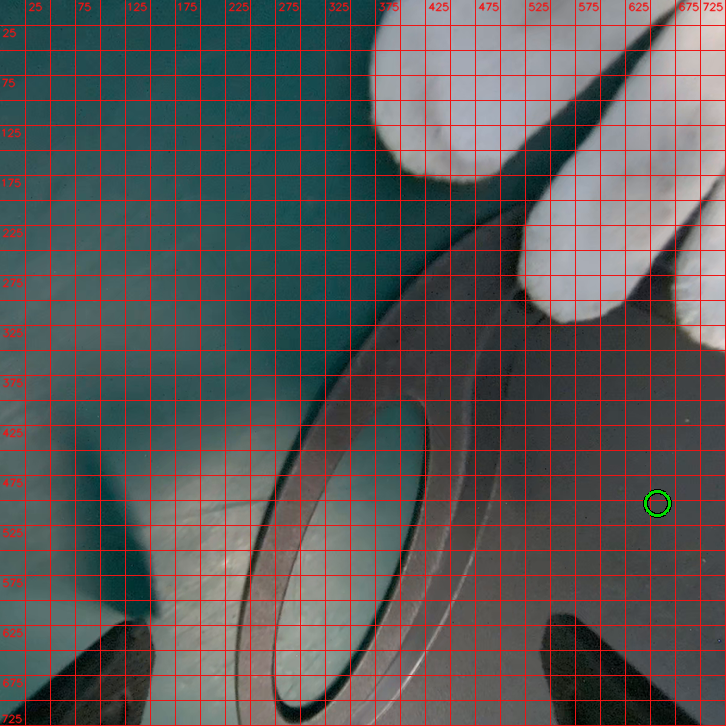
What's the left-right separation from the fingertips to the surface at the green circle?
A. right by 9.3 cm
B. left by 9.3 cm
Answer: A
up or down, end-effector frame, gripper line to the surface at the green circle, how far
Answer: Up by 0.2 cm
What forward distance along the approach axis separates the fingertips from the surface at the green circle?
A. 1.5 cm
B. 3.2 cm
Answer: B
